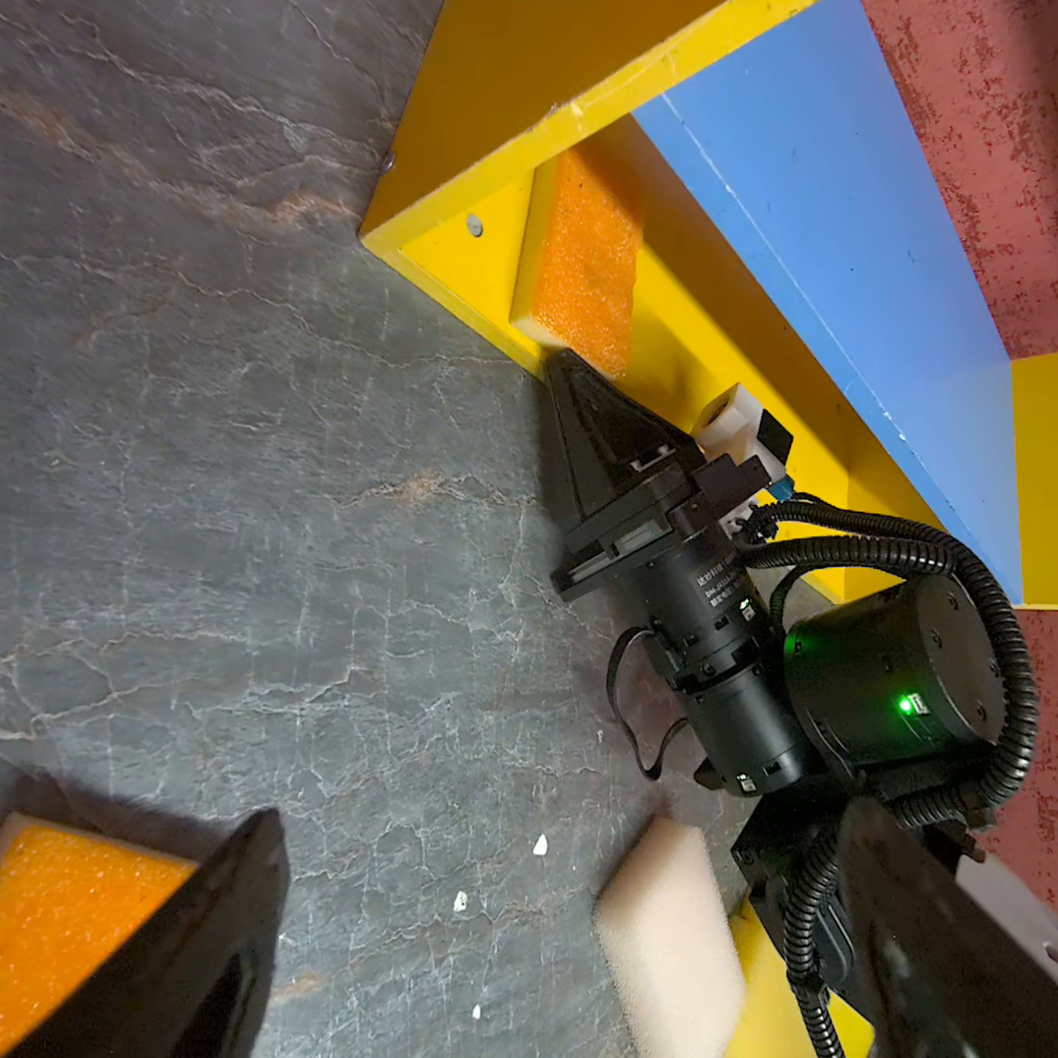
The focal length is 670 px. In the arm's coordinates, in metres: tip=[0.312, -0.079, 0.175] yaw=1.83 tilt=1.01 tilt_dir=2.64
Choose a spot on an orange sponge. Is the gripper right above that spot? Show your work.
Orange sponge: pixel (574, 297)
Going straight down, the gripper lands at: (155, 718)
Offset right in the image ≈ 0.153 m
Offset up in the image ≈ 0.167 m
Image right, in the arm's axes = (cos(yaw), sin(yaw)) = (cos(1.83), sin(1.83)) = (-0.256, 0.967)
Image up, in the arm's axes = (-sin(yaw), cos(yaw)) = (-0.967, -0.256)
Move = offset right · image right + offset up · image up = 0.153 · (-0.256, 0.967) + 0.167 · (-0.967, -0.256) = (-0.201, 0.105) m
Target = tip + move = (0.312, -0.079) + (-0.201, 0.105) = (0.111, 0.026) m
Length of the move = √((-0.201)² + 0.105²) = 0.227 m
Lined up (within 0.02 m)? 0.227 ≥ 0.02, so no
